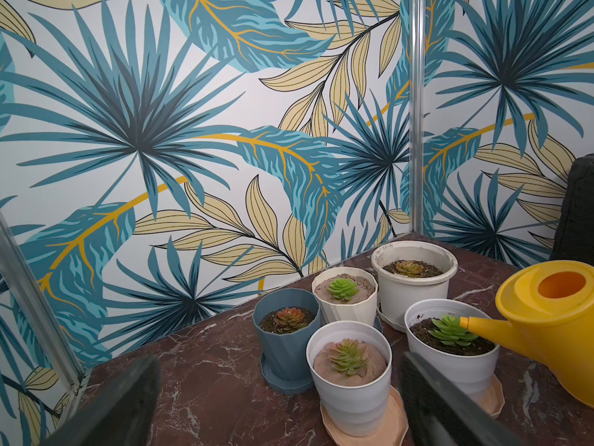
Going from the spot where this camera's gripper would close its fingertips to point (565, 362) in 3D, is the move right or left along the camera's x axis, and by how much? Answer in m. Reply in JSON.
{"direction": "right", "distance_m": 0.293}

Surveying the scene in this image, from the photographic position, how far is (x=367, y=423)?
37.7 cm

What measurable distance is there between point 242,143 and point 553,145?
786mm

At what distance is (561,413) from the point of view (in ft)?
1.340

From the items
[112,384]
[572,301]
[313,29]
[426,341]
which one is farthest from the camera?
[313,29]

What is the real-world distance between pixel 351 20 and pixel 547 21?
0.457 meters

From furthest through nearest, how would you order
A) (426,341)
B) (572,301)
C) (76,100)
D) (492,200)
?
(492,200) > (76,100) > (426,341) > (572,301)

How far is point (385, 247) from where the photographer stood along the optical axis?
646mm

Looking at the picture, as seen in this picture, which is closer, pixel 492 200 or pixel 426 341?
pixel 426 341

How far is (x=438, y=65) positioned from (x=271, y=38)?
0.556 metres

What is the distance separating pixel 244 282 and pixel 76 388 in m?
0.471

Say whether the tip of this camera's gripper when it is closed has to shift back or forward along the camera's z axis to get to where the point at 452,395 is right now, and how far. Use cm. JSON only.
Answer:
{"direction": "back", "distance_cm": 2.1}

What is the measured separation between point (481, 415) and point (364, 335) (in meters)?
0.403

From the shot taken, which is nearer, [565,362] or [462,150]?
[565,362]

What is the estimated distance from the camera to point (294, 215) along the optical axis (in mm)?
809

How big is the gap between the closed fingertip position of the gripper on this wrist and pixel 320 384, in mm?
324

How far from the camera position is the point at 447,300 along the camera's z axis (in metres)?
0.479

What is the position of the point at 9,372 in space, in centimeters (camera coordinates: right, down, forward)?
(-54.1, 26.3, 42.7)

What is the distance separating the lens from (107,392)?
68 mm

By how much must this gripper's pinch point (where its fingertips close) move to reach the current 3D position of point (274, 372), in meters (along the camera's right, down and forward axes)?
(-0.041, 0.228, 0.402)

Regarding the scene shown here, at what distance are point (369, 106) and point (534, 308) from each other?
726 mm

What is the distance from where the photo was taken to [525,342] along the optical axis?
0.321 meters

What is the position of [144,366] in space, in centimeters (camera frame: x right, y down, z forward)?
(-5.3, 4.6, 8.2)

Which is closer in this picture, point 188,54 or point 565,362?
point 565,362

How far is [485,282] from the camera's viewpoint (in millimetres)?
703

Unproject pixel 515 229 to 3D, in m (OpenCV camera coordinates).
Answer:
(0.639, 0.019, 0.787)

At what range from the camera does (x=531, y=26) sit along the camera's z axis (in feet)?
2.106
